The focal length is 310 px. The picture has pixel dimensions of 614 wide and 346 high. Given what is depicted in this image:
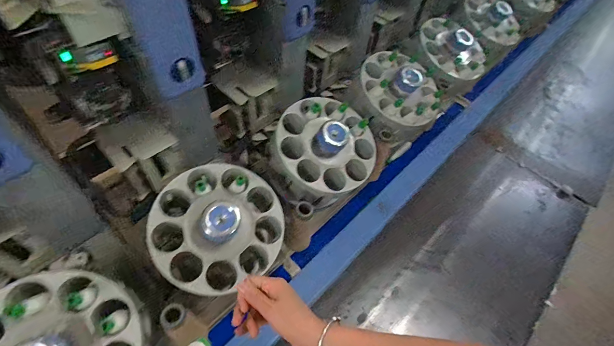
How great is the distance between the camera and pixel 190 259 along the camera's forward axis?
0.555 m

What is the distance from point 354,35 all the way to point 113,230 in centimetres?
82.3

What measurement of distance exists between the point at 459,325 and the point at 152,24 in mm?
1361

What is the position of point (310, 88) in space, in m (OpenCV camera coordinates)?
(0.011, -0.268, 0.993)

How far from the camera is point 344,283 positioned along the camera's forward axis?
1.259 meters

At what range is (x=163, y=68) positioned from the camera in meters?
0.550

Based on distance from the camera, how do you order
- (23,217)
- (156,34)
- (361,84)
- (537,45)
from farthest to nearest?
(537,45) > (361,84) > (23,217) > (156,34)

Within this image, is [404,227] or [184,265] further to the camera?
[404,227]

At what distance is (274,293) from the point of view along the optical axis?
384mm

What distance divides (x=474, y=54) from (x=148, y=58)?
3.081ft

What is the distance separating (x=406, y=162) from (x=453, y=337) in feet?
2.468

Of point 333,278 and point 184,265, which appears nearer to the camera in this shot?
point 184,265

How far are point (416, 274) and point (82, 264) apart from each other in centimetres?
115.7

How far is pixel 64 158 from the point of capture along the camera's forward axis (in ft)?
2.167

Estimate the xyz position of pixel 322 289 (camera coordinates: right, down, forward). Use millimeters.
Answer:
(62, 470, 1262)

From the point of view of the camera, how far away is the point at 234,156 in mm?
957

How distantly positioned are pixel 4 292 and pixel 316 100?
0.652 metres

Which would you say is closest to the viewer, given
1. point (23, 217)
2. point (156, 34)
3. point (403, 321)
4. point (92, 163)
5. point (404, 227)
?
point (156, 34)

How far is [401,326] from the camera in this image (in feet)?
3.914

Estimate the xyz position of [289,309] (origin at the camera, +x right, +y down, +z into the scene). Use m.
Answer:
(-0.021, 0.163, 0.373)

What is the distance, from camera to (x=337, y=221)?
1.225m

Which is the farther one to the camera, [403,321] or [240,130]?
[403,321]

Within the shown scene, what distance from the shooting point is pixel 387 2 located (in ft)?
3.402
